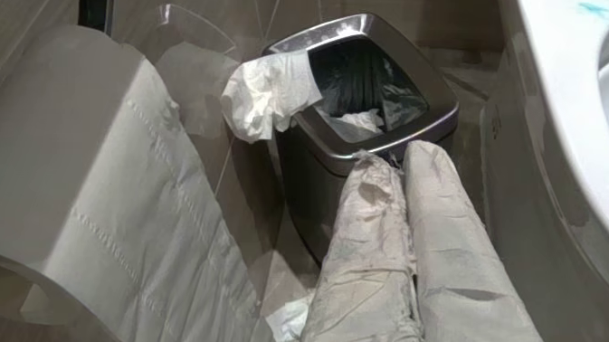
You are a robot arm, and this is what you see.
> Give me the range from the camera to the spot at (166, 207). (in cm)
From the lens, the spot at (166, 207) is about 26.9 cm away.
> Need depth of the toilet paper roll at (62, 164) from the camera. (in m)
The toilet paper roll at (62, 164) sits 0.210 m from the camera.
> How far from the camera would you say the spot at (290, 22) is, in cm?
From the viewpoint of this photo, the spot at (290, 22) is 92.9 cm away.
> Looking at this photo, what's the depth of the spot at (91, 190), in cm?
The spot at (91, 190) sits 21.2 cm from the camera.
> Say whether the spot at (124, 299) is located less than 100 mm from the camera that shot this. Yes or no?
no
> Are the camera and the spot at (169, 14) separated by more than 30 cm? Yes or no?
yes
